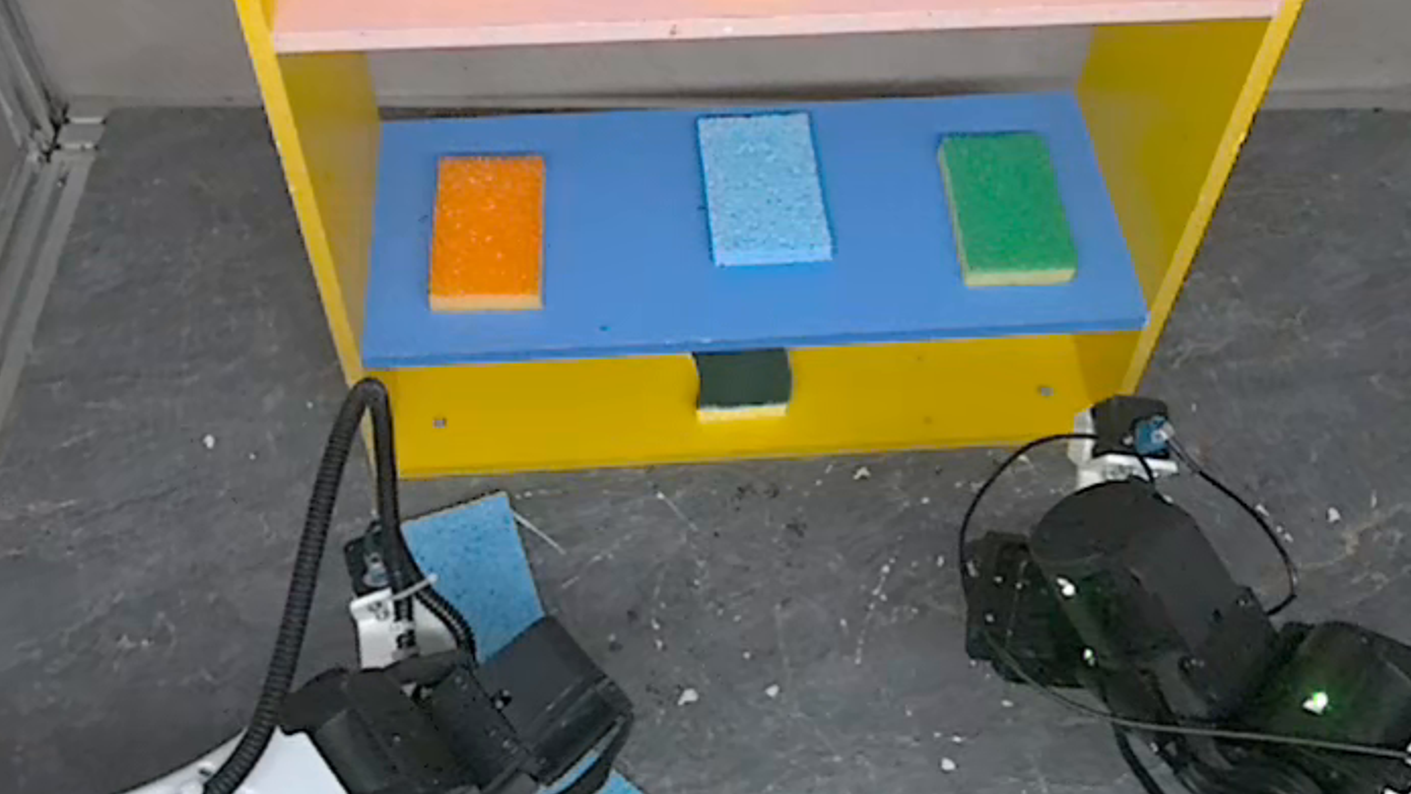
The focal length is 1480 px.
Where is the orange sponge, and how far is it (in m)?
(488, 214), 0.947 m
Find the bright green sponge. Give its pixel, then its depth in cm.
(1010, 220), 94.4 cm
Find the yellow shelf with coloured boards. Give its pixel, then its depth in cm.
(752, 114), 100.7 cm
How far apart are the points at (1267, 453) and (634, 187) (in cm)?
47.7
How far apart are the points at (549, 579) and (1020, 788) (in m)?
0.316
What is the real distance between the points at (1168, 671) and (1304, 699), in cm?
5.1
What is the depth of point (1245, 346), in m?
1.085
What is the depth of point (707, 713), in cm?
90.4
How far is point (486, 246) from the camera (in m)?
0.932
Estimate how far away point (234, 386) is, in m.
1.060
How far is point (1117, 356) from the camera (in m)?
0.954
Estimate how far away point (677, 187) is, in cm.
97.6
